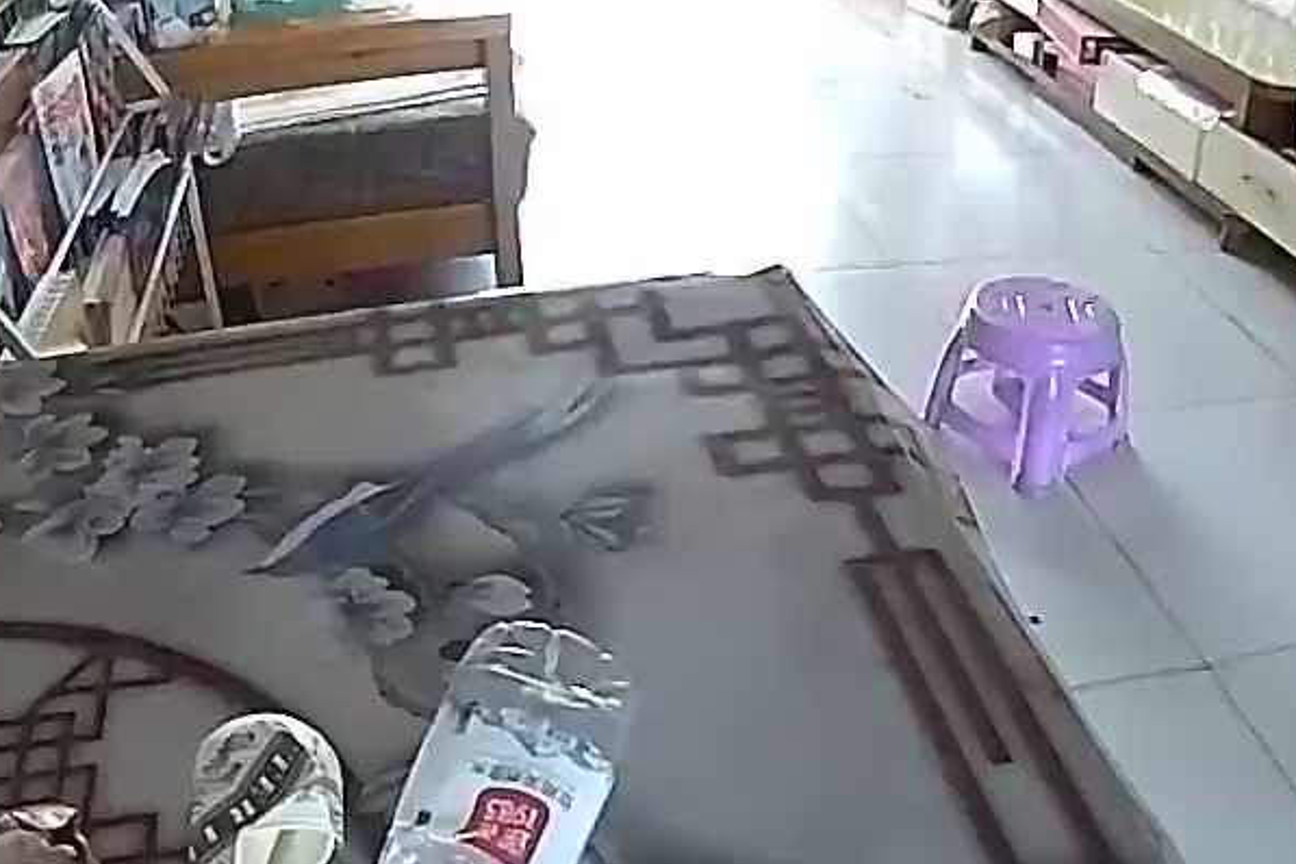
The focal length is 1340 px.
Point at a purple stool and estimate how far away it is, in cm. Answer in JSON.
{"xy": [1030, 374], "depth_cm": 186.5}
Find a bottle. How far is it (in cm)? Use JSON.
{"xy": [487, 852], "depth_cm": 36.1}
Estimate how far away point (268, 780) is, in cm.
38.3
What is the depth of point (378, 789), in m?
0.445
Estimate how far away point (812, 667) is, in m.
0.499
